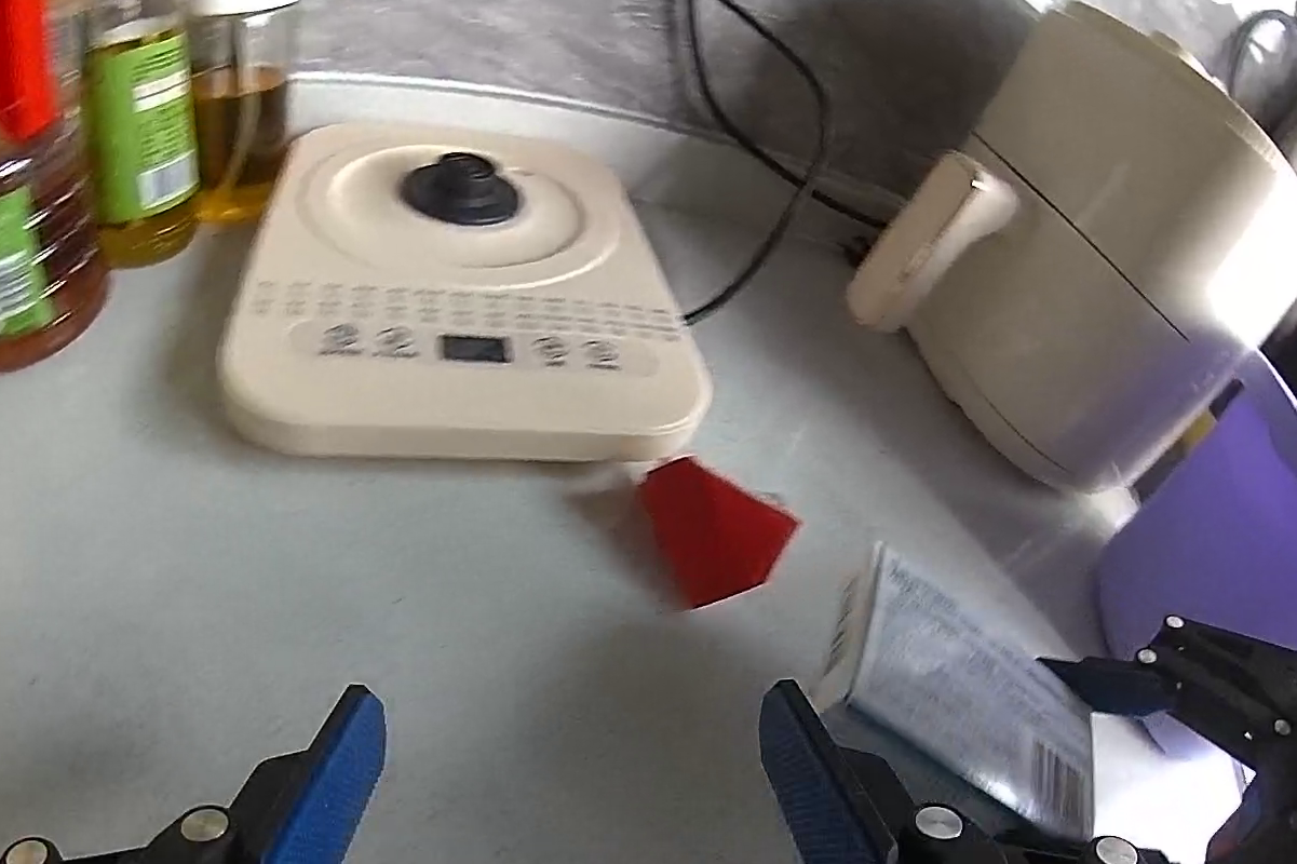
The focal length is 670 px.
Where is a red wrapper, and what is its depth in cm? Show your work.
Pixel: (715, 535)
Edges: (693, 458), (754, 587)
Size in the image = sqrt((754 - 693)^2 + (587 - 458)^2) = 143 px
Actual size ≈ 4.5 cm
Depth = focal length * actual size / size in the image = 670 * 4.5 / 143 = 21.1 cm
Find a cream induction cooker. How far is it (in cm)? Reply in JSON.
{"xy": [460, 307], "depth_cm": 22.9}
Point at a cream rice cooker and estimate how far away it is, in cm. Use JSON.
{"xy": [1098, 286], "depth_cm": 23.2}
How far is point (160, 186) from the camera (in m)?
0.22
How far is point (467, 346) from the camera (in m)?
0.22
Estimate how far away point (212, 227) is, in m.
0.27
